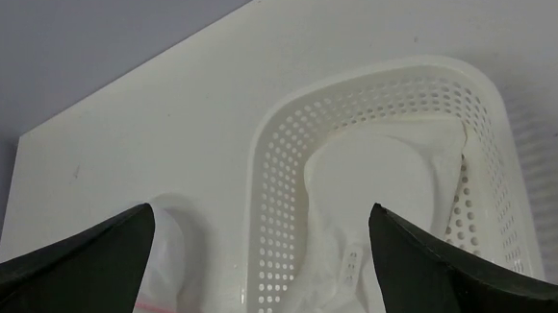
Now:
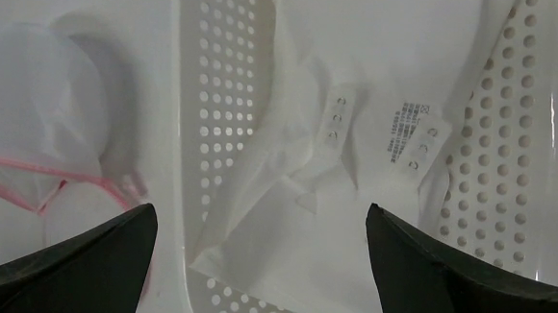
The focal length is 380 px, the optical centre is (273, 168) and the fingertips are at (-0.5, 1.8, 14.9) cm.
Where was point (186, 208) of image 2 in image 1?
out of view
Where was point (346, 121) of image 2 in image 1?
[357, 268]
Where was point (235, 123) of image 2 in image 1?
[281, 271]
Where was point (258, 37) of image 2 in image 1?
[297, 213]
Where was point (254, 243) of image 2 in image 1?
out of view
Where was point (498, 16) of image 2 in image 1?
[447, 200]
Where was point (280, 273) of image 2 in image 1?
out of view
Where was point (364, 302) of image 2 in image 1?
out of view
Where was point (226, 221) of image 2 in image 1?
out of view
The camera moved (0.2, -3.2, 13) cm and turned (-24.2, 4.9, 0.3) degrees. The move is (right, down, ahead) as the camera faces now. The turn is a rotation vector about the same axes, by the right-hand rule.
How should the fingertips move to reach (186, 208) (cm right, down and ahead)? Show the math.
Match in image 1: out of view, so can't triangulate
Estimated depth ≈ 24.3 cm
Right of the camera = (x - centre x) · depth / focal length = (186 - 273) · 24.3 / 380 = -5.6 cm
Down from the camera = (y - centre y) · depth / focal length = (208 - 168) · 24.3 / 380 = 2.6 cm
Offset = (right, down, depth) - fingertips = (-5.6, 2.6, 24.3) - (-0.5, 1.8, 14.9) = (-5.1, 0.8, 9.4) cm
Would the fingertips close on that exact spot? no
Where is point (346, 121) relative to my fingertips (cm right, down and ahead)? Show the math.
Match in image 1: (357, 268)
Lens distortion: small
With the camera's turn undone = (357, 268) rotated by (24.2, -4.9, -0.3) degrees = (322, 104)
Disparity in x = 322 - 346 = -24 px
Pixels from centre = 322 - 273 = 49 px
Depth = (focal length · move right - pixels from centre · move ahead) / disparity = (380 · 0.2 - 49 · 13) / (-24) = (76 - 637) / (-24) = -561 / (-24) = 23.4 cm
Right of the camera = (x - centre x) · depth / focal length = (346 - 273) · 23.4 / 380 = 4.5 cm
Down from the camera = (y - centre y) · depth / focal length = (121 - 168) · 23.4 / 380 = -2.9 cm
Offset = (right, down, depth) - fingertips = (4.5, -2.9, 23.4) - (-0.5, 1.8, 14.9) = (5.0, -4.7, 8.5) cm
Would the fingertips close on that exact spot? no
